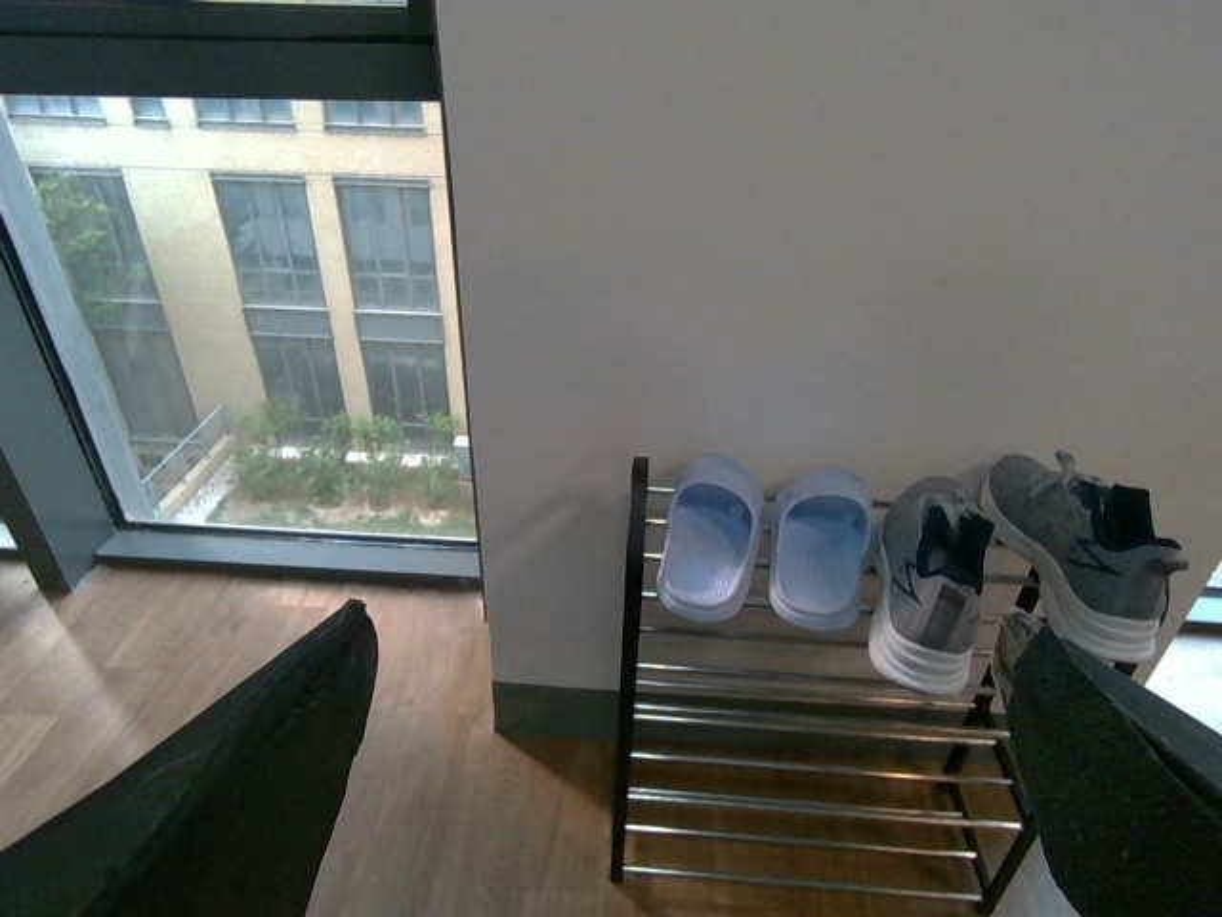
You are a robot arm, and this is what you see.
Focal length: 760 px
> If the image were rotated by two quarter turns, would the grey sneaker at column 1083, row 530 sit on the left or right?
Left
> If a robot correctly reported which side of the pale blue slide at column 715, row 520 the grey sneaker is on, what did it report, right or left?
Right
